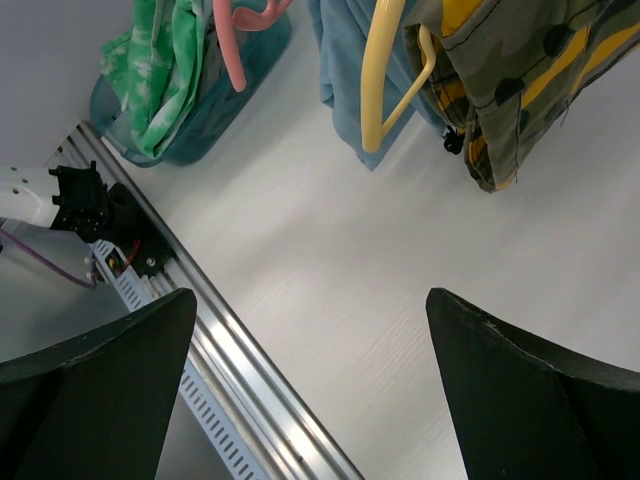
Q: I need to know: is the spot at pixel (x=255, y=161) over 1000 millimetres from the camera?
A: No
Q: the depth at the spot at pixel (x=216, y=314)? Roughly is fine.
A: 558 millimetres
Q: How far back from the lens is the spot at pixel (x=289, y=350)? Roughly is fine.
A: 503 millimetres
Q: What's the camera's distance to the spot at pixel (x=179, y=156)? Roughly is fine.
A: 618 millimetres
Q: which is deeper the spot at pixel (x=462, y=398) or the spot at pixel (x=342, y=251)
A: The spot at pixel (x=342, y=251)
Q: depth from camera for the spot at pixel (x=259, y=330)
Roughly is fine.
A: 526 millimetres
